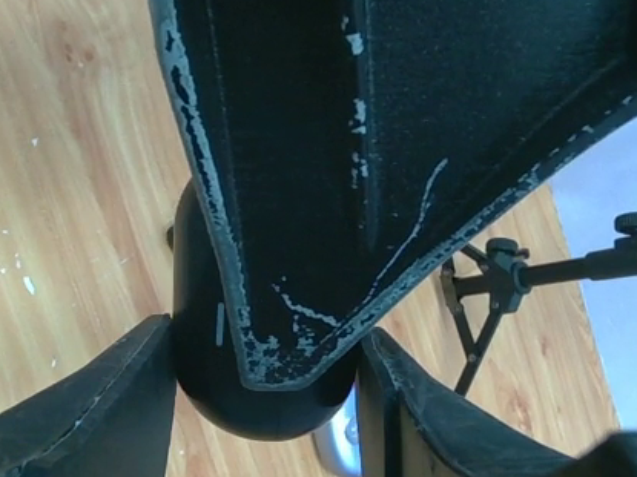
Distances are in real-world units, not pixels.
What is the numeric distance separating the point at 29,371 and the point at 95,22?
18.6 cm

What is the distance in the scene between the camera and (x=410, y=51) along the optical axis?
0.08 metres

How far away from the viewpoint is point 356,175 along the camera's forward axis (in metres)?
0.09

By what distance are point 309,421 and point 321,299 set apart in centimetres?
4.8

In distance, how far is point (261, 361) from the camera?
0.11 m

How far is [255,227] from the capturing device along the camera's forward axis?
0.09m

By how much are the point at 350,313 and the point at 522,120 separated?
0.127 feet

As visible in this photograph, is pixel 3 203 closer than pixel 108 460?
No

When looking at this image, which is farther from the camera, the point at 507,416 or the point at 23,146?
the point at 507,416

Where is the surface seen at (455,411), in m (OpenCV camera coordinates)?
(0.019, 0.024, 0.090)

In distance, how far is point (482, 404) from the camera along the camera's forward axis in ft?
1.68

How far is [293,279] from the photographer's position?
0.323ft

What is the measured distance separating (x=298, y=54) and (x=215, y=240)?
1.16 inches

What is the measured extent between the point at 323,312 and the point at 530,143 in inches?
1.54

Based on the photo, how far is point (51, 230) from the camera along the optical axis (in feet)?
1.03

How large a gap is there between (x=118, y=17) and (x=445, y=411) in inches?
13.03

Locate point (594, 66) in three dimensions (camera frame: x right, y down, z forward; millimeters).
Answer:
(33, -21, 81)

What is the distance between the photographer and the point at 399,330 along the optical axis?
0.46m

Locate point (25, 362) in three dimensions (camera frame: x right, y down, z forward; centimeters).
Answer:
(-13.4, 5.7, 29.3)

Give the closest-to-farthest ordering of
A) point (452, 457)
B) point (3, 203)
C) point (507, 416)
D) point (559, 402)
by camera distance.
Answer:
point (452, 457), point (3, 203), point (507, 416), point (559, 402)

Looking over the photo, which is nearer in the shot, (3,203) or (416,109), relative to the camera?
(416,109)

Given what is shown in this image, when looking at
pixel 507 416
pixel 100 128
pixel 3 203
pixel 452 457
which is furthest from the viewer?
pixel 507 416

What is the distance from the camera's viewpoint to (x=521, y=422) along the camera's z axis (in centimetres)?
54.1
